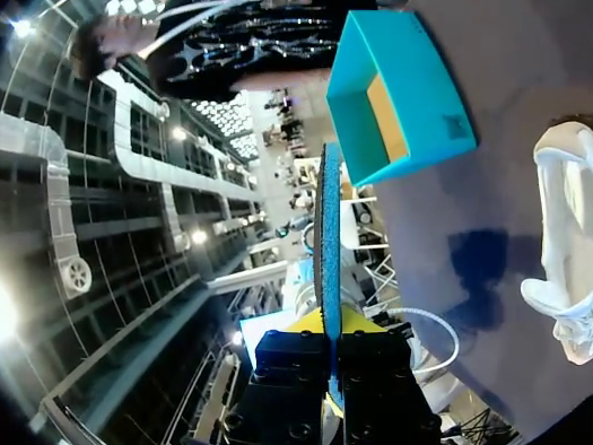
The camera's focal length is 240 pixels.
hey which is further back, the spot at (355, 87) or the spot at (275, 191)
I'd go with the spot at (275, 191).

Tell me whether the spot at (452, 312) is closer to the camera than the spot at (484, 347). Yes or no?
No

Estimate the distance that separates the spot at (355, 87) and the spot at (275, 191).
The distance is about 688.4 cm.

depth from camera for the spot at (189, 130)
The depth is 688.6 cm.

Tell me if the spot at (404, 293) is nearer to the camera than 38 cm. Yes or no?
No

